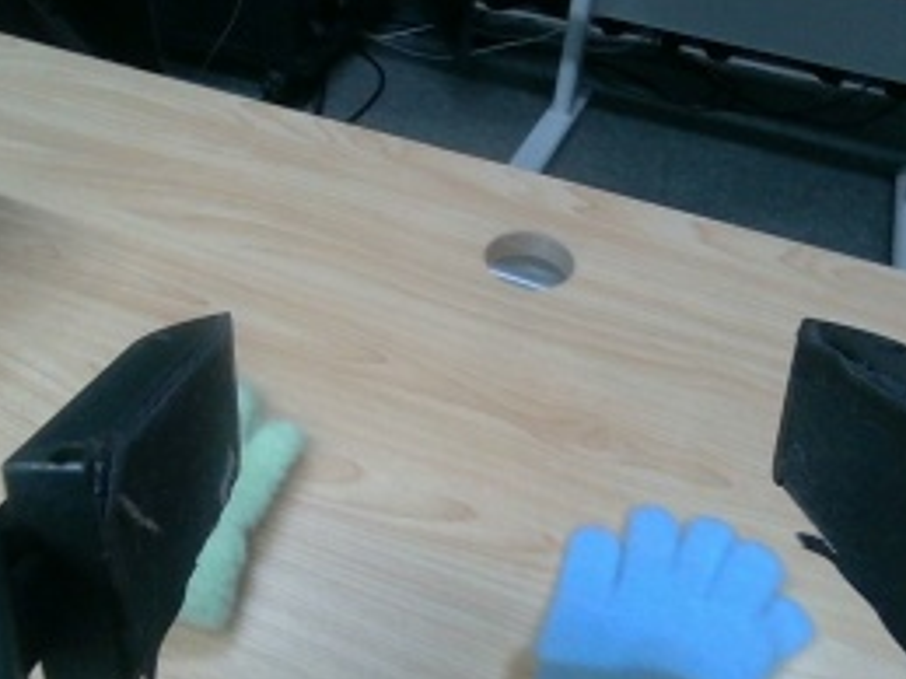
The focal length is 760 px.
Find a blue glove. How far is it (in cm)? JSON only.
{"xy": [659, 631], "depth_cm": 26.5}
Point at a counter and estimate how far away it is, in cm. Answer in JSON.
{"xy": [393, 344], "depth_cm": 37.2}
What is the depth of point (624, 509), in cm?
31.2
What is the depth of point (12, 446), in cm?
31.8
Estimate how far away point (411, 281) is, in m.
0.406
